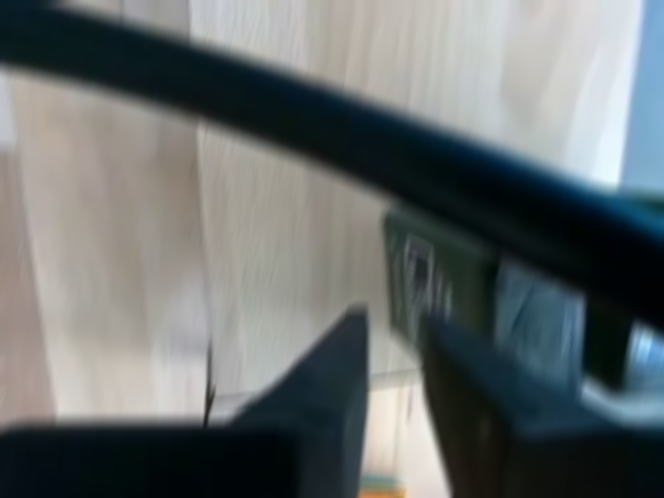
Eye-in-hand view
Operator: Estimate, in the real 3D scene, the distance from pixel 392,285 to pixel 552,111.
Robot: 10.6cm.
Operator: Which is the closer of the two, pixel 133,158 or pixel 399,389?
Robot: Pixel 133,158.
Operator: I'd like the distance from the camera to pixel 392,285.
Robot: 18.8cm.
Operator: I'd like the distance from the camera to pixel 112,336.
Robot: 21.7cm.
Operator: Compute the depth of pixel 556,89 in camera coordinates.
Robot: 19.2cm.
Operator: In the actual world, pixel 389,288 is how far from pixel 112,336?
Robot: 13.4cm.
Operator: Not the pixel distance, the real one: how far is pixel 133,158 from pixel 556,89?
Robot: 19.0cm.
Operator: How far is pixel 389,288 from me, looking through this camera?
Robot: 19.2cm.
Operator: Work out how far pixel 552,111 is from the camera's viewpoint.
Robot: 19.4cm.
